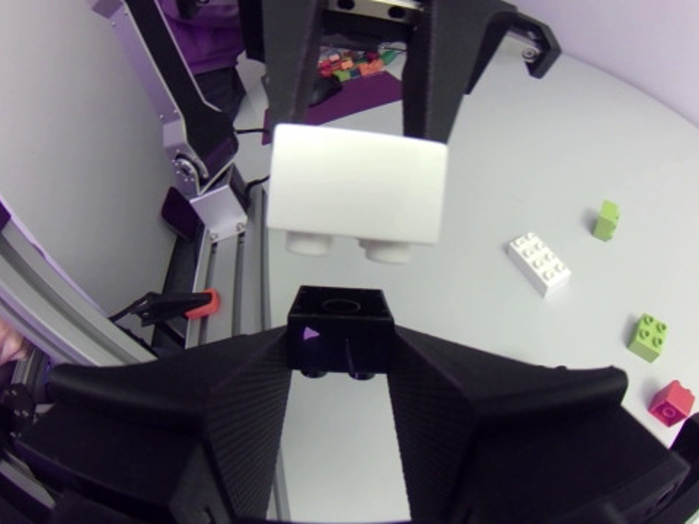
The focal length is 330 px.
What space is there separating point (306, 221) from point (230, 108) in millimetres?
975

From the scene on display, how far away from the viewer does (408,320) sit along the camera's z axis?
0.982ft

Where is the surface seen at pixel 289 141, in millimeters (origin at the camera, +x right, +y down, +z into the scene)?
(-14, -27, 70)

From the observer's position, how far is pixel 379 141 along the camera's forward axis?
73mm

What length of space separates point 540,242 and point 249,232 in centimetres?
32.7

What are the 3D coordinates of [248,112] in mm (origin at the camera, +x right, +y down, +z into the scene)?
(-299, -438, 877)

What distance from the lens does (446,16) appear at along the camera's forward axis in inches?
2.97

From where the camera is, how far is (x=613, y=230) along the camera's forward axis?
10.64 inches

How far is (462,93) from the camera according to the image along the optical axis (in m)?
0.076

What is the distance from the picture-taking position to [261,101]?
0.919 meters

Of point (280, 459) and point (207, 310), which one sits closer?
point (280, 459)

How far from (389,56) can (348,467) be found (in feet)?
3.374

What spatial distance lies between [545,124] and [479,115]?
0.121 metres

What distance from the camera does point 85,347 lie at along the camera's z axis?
0.394 feet

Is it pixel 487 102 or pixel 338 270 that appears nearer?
pixel 338 270

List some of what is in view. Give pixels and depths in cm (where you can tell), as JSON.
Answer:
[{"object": "small black brick", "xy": [338, 312]}, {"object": "light green brick", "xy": [606, 219], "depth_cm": 26.6}, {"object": "loose white brick", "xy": [540, 262], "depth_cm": 27.2}]

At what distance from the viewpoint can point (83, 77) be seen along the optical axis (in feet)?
3.286
